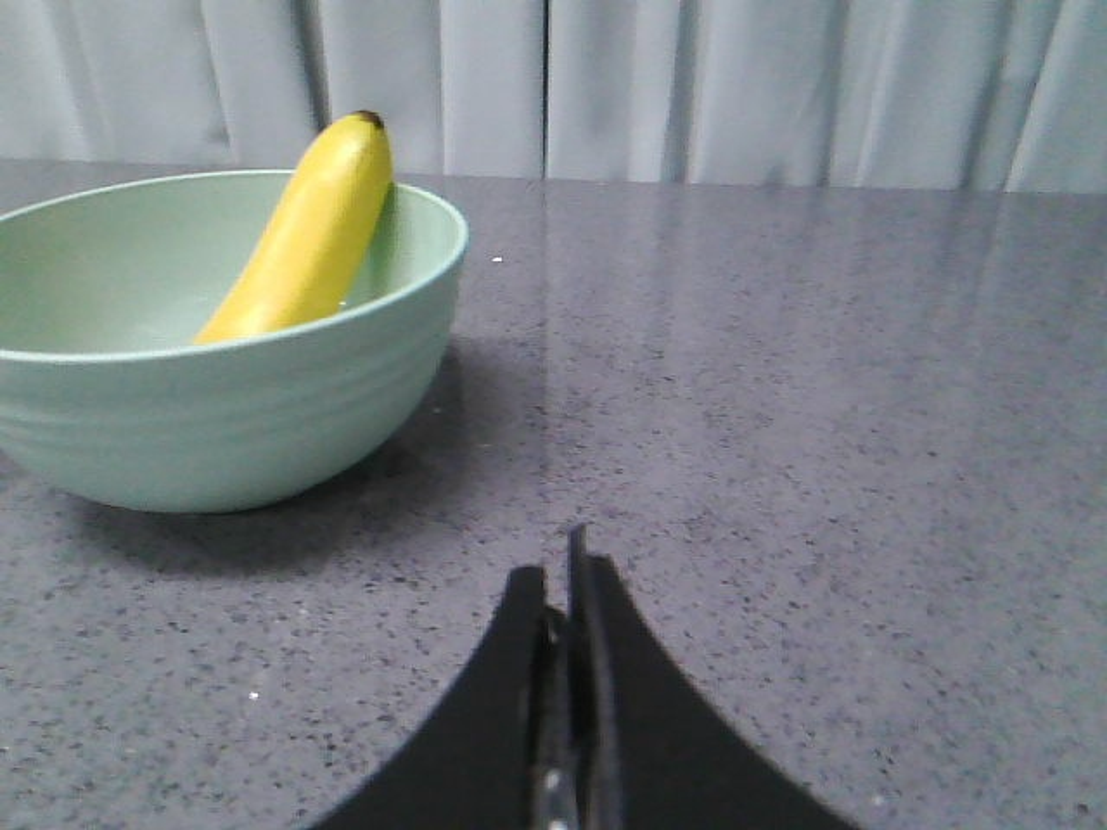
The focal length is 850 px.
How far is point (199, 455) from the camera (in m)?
0.267
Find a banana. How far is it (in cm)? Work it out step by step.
Position in the image: (298, 275)
Edge pixels: (271, 219), (357, 270)
Size in pixels = sqrt((357 - 271)^2 + (270 - 219)^2) = 100 px
True size: about 4.1 cm
Distance = focal length * true size / size in pixels = 850 * 4.1 / 100 = 34.8 cm
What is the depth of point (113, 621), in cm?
28.2
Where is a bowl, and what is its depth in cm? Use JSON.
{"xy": [128, 415], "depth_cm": 25.3}
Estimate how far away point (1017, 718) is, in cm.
24.7
